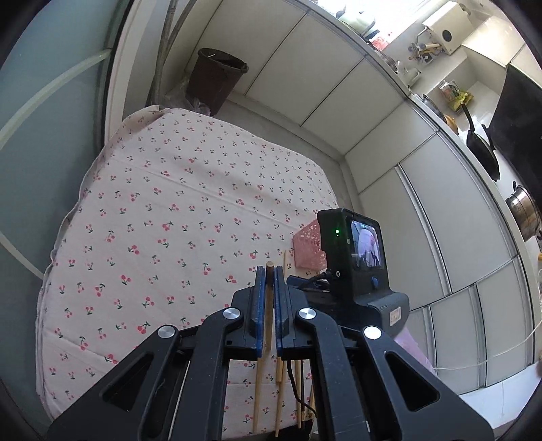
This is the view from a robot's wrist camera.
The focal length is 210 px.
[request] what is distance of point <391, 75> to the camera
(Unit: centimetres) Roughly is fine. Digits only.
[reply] 84
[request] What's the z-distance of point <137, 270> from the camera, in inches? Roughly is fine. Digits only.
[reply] 9
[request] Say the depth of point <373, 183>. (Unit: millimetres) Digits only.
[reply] 1092
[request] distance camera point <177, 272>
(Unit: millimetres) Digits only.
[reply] 266
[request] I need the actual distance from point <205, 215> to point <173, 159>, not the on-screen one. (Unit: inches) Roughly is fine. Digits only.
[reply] 5
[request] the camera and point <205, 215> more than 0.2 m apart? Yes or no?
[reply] yes
